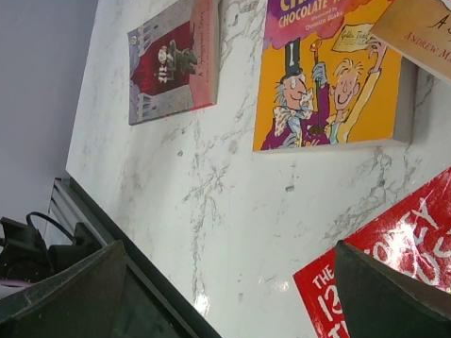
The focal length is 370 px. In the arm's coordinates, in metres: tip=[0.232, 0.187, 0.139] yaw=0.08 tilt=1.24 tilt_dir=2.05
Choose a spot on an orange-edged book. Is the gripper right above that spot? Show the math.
Orange-edged book: at (336, 89)
Where the gripper would land: (382, 257)
Error right in the picture ~ -0.010 m
Error up in the picture ~ 0.110 m
Picture right, in the arm's axes = (cos(yaw), sin(yaw)) = (cos(0.08), sin(0.08)) = (0.997, 0.080)
Picture up, in the arm's axes = (-sin(yaw), cos(yaw)) = (-0.080, 0.997)
Move = error right * picture right + error up * picture up = -0.010 * (0.997, 0.080) + 0.110 * (-0.080, 0.997) = (-0.019, 0.109) m
Target = tip + move = (0.232, 0.187) + (-0.019, 0.109) = (0.213, 0.296) m
Length of the move = sqrt((-0.019)**2 + 0.109**2) = 0.111 m
Lined up (within 0.02 m)? 0.111 >= 0.02, so no
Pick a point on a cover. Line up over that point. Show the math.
Cover: at (173, 46)
Where the gripper would land: (382, 257)
Error right in the picture ~ -0.225 m
Error up in the picture ~ 0.254 m
Picture right, in the arm's axes = (cos(yaw), sin(yaw)) = (cos(0.08), sin(0.08)) = (0.997, 0.080)
Picture up, in the arm's axes = (-sin(yaw), cos(yaw)) = (-0.080, 0.997)
Move = error right * picture right + error up * picture up = -0.225 * (0.997, 0.080) + 0.254 * (-0.080, 0.997) = (-0.245, 0.235) m
Target = tip + move = (0.232, 0.187) + (-0.245, 0.235) = (-0.013, 0.422) m
Length of the move = sqrt((-0.245)**2 + 0.235**2) = 0.339 m
Lined up before moving (within 0.02 m)? 0.339 >= 0.02, so no
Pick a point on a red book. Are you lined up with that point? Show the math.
Red book: at (439, 237)
Where the gripper would land: (382, 257)
Error right in the picture ~ 0.043 m
Error up in the picture ~ 0.009 m
Picture right, in the arm's axes = (cos(yaw), sin(yaw)) = (cos(0.08), sin(0.08)) = (0.997, 0.080)
Picture up, in the arm's axes = (-sin(yaw), cos(yaw)) = (-0.080, 0.997)
Move = error right * picture right + error up * picture up = 0.043 * (0.997, 0.080) + 0.009 * (-0.080, 0.997) = (0.042, 0.012) m
Target = tip + move = (0.232, 0.187) + (0.042, 0.012) = (0.274, 0.199) m
Length of the move = sqrt(0.042**2 + 0.012**2) = 0.044 m
Lined up (within 0.02 m)? 0.044 >= 0.02, so no
